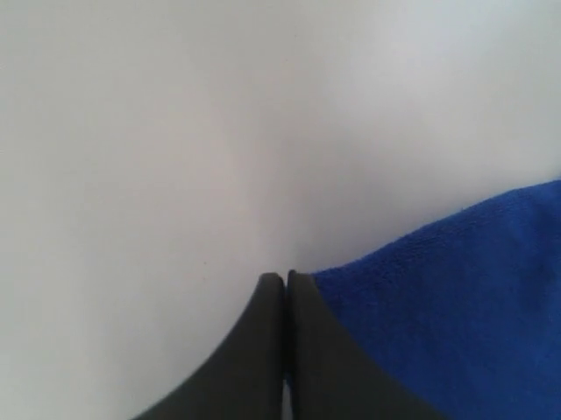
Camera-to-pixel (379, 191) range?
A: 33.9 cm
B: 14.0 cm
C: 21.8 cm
C

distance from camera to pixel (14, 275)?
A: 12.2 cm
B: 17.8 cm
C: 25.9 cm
B

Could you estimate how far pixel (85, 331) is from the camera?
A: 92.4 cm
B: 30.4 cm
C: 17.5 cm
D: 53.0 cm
C

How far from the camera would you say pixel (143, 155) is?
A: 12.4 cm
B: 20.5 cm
B

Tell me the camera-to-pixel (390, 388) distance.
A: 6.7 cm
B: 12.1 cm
A

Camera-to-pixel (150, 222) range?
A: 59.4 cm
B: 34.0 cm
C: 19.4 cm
C

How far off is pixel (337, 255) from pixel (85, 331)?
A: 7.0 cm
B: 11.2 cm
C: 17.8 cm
B

